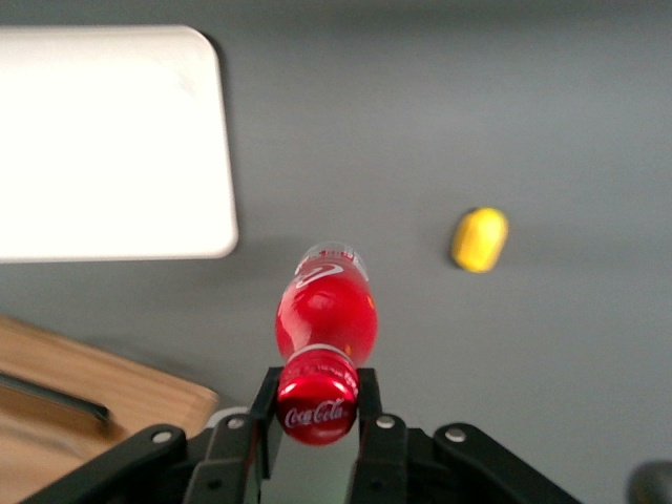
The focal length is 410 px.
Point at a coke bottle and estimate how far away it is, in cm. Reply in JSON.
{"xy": [326, 319], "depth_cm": 17.4}
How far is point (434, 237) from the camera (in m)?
0.527
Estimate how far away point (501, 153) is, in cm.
49.2
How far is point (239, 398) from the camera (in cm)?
61.2
